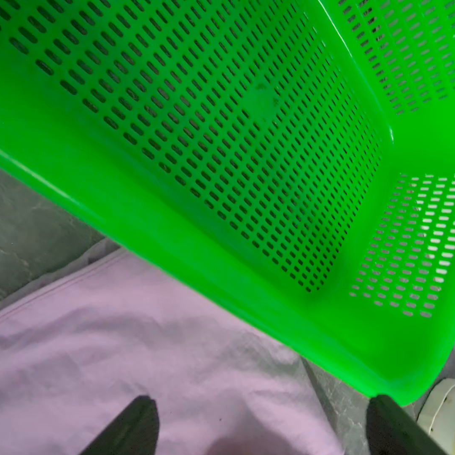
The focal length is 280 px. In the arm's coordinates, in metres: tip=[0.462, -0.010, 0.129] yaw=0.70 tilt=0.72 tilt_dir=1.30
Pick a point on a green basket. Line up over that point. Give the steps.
Green basket: pixel (284, 143)
Going straight down, the gripper lands at: (162, 325)
Error right in the image ~ 0.104 m
Error up in the image ~ 0.119 m
Image right, in the arm's axes = (cos(yaw), sin(yaw)) = (cos(0.70), sin(0.70)) = (0.765, 0.644)
Image up, in the arm's axes = (-sin(yaw), cos(yaw)) = (-0.644, 0.765)
Move = error right * image right + error up * image up = 0.104 * (0.765, 0.644) + 0.119 * (-0.644, 0.765) = (0.003, 0.158) m
Target = tip + move = (0.462, -0.010) + (0.003, 0.158) = (0.465, 0.148) m
Distance to move = sqrt(0.003**2 + 0.158**2) = 0.158 m
Lined up before the move (within 0.02 m)? 0.158 >= 0.02, so no
